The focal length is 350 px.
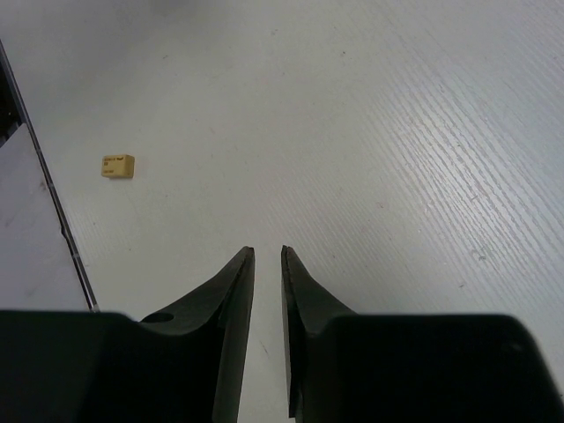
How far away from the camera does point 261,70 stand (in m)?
0.31

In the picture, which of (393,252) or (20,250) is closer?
(393,252)

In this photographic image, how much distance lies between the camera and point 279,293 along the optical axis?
28.5 centimetres

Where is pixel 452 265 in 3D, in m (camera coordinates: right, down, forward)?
(0.118, 0.034, 0.237)

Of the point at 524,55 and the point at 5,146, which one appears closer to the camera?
the point at 524,55

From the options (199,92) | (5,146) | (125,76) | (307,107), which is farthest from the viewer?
(5,146)

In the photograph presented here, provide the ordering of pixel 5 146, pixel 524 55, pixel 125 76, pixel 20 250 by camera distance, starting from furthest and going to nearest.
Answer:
pixel 5 146, pixel 20 250, pixel 125 76, pixel 524 55

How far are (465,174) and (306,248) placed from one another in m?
0.13

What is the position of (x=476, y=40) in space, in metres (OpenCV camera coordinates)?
(0.138, -0.125, 0.242)

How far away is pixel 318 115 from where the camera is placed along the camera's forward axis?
0.930 feet

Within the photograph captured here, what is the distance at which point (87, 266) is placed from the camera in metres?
0.37

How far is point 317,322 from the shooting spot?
74mm

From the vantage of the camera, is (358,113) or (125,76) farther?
(125,76)

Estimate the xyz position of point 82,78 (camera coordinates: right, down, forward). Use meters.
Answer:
(-0.235, -0.162, 0.401)

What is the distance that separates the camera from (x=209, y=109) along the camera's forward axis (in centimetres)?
32.6

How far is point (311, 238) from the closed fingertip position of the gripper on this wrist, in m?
0.13

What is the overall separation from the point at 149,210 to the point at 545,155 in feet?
1.08

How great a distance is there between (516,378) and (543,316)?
0.24m

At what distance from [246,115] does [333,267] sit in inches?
6.08

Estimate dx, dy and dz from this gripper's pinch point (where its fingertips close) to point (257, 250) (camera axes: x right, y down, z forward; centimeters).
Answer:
(-1.5, 1.2, 14.6)

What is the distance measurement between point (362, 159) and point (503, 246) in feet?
0.37

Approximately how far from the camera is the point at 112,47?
0.39 meters

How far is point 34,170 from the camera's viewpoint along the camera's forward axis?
1.366 feet

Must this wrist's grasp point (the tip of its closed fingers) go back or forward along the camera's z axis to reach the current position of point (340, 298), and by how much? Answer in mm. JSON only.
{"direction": "forward", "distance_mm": 116}

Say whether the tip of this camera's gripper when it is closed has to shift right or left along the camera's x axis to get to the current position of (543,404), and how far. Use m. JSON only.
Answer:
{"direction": "right", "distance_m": 0.029}

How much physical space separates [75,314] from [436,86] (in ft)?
0.90

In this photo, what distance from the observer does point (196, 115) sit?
33.2cm
